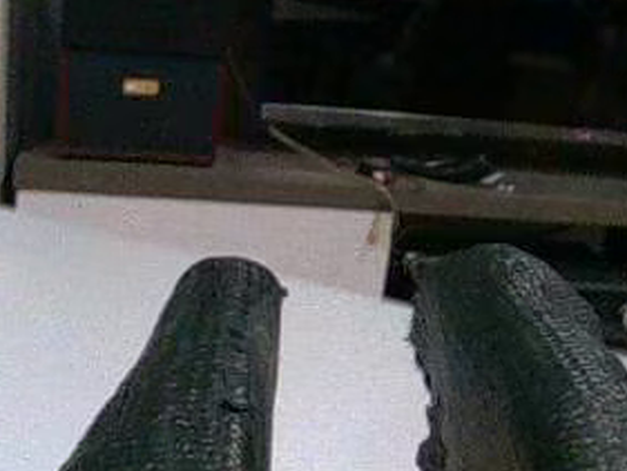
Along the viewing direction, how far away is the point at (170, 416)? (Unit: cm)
approximately 6.8 centimetres

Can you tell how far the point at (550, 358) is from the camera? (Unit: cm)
approximately 7.5 centimetres

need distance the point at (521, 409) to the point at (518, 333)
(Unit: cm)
approximately 1.0 centimetres

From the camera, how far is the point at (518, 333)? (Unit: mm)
approximately 80 millimetres

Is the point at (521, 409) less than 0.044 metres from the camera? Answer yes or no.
no

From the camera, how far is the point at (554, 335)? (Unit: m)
approximately 0.079 metres

